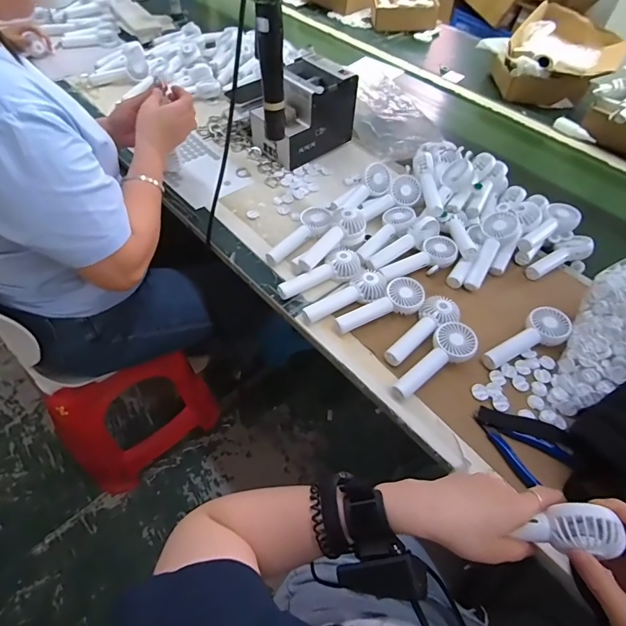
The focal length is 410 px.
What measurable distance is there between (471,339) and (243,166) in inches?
22.15

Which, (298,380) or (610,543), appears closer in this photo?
(610,543)

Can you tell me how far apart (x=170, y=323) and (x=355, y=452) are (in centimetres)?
73.0

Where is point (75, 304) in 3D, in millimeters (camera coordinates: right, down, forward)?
(-390, -13, 667)

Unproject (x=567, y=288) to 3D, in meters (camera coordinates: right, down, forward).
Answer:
(0.427, -0.040, 0.683)

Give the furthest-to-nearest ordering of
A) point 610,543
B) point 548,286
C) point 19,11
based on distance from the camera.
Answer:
1. point 548,286
2. point 19,11
3. point 610,543

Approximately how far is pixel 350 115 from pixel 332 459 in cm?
91.9

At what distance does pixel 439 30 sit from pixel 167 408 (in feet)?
5.00

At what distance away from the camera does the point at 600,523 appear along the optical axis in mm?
325

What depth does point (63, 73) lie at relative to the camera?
3.326ft

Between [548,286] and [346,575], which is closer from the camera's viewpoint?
[346,575]

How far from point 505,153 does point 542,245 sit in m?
0.46

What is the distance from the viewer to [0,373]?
127.8 cm

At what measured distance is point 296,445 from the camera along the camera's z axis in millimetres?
1221

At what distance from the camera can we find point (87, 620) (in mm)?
960

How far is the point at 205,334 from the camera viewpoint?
81.5 centimetres

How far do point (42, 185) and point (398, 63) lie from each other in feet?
3.54

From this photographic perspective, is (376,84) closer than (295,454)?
Yes

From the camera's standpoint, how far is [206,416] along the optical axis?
1160 millimetres

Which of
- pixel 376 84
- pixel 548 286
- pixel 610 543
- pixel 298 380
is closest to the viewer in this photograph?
pixel 610 543

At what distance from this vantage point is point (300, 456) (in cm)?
120.0

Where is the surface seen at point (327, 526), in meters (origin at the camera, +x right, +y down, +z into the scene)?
(0.012, 0.183, 0.348)

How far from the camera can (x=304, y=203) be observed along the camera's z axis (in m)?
0.77
